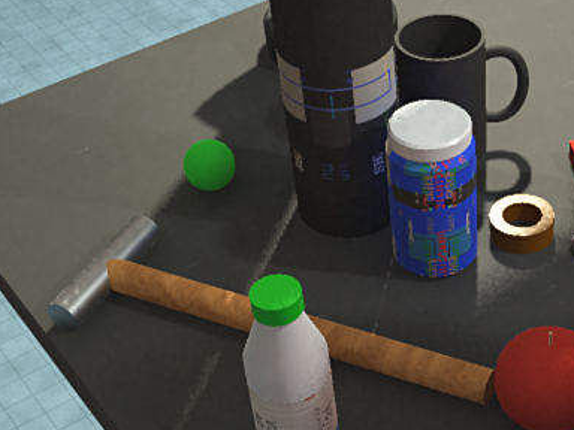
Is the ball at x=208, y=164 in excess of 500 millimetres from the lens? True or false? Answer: true
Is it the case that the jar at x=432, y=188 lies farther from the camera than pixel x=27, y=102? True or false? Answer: false
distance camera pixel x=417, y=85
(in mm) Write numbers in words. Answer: one thousand ten millimetres
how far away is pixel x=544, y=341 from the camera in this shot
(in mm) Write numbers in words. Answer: seven hundred ninety-eight millimetres
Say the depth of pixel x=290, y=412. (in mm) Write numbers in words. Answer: seven hundred forty-nine millimetres
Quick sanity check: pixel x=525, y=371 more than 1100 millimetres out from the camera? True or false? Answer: false
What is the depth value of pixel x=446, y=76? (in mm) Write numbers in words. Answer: nine hundred ninety-six millimetres
